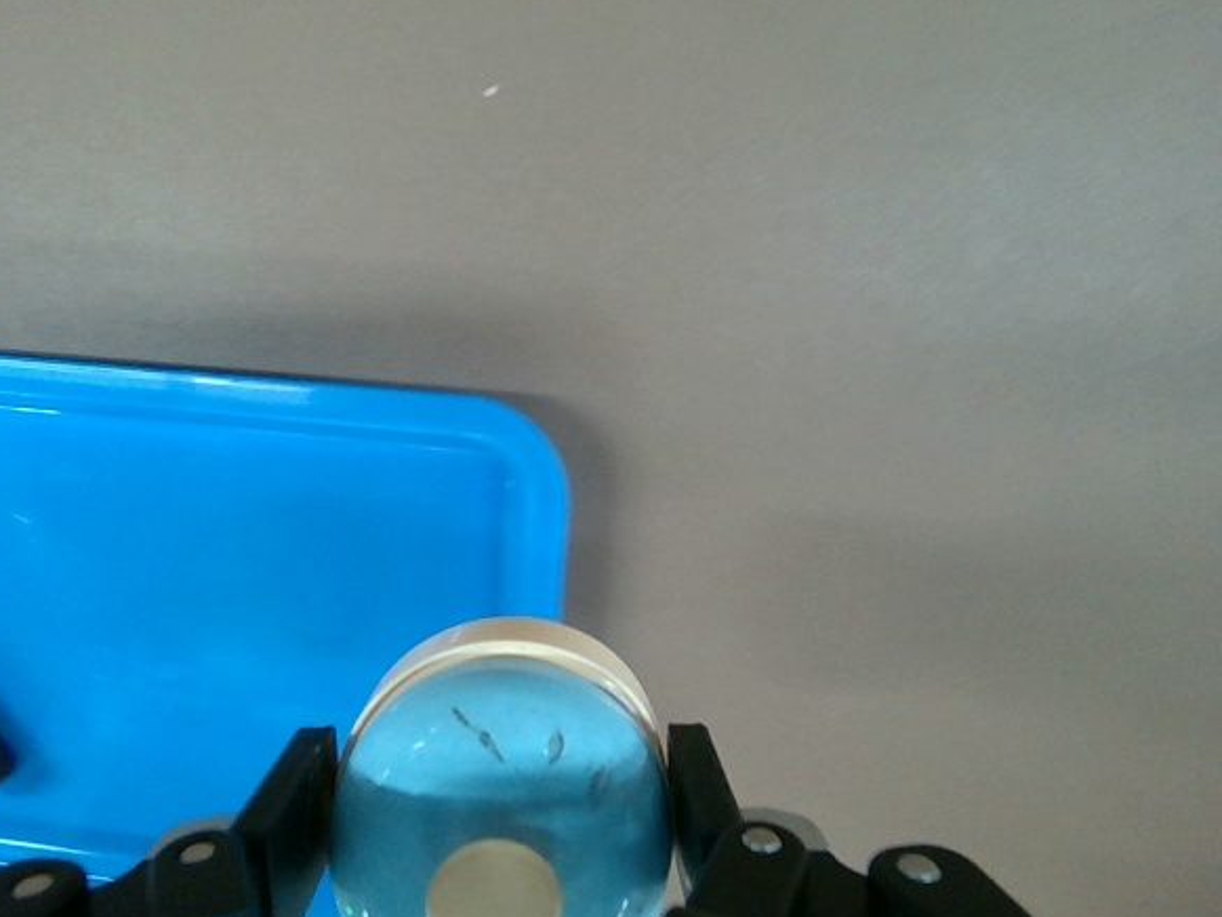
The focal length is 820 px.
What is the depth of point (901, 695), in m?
0.309
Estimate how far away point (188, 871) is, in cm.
10.7
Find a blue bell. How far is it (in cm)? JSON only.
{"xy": [503, 814], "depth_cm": 12.1}
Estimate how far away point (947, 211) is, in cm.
27.4
